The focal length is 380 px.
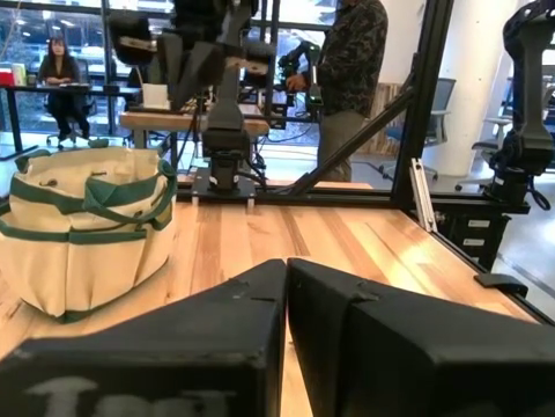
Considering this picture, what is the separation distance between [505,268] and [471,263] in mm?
2274

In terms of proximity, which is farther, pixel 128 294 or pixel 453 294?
pixel 453 294

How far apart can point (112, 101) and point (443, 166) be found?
3.430 meters

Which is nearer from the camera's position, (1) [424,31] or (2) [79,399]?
(2) [79,399]

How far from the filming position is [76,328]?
0.352 meters

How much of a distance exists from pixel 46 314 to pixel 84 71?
415.2cm

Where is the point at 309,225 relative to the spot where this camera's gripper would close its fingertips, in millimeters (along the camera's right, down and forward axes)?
(51, 9, 549)

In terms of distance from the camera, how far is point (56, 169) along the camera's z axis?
403 mm

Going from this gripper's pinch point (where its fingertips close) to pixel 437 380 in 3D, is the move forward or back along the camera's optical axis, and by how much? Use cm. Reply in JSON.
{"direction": "back", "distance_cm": 7.3}

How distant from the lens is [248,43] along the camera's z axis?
1.393 feet

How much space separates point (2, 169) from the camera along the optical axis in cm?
339.4

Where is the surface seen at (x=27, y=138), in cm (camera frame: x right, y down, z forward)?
(-267.2, -74.7, 380.5)

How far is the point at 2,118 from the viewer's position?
3.867 meters

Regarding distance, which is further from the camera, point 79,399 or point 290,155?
point 290,155

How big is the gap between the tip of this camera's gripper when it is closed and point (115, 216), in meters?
0.259

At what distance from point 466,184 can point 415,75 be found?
339.4 centimetres

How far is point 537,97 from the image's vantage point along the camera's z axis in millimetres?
771

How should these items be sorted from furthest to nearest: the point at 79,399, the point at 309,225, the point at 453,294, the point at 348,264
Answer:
the point at 309,225 > the point at 348,264 > the point at 453,294 > the point at 79,399

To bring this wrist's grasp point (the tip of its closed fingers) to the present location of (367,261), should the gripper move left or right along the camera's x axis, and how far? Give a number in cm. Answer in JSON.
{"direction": "right", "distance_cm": 12.5}

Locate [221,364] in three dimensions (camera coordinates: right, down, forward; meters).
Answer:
(-0.005, 0.014, 0.034)

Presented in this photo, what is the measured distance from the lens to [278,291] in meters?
0.073

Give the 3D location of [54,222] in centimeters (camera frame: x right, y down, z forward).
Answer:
(-19.7, 1.3, 31.7)

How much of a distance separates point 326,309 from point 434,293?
0.456 metres

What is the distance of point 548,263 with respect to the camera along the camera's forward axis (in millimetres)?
2598

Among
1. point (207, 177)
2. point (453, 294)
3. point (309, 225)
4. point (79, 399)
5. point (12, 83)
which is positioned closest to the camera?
point (79, 399)

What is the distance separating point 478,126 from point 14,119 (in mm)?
4672

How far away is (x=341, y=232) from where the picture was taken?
0.642 meters
